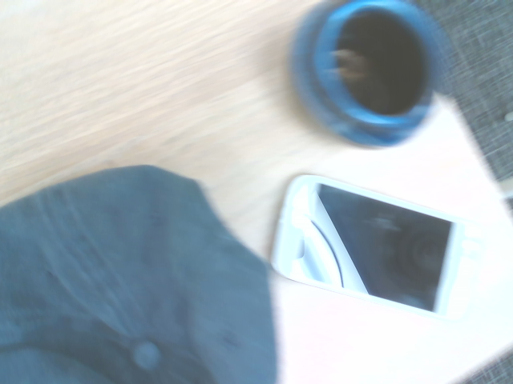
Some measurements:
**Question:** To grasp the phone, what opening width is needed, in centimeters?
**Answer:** 6.7

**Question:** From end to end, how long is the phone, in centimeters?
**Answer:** 13.9

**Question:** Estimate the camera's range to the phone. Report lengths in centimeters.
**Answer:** 31.0

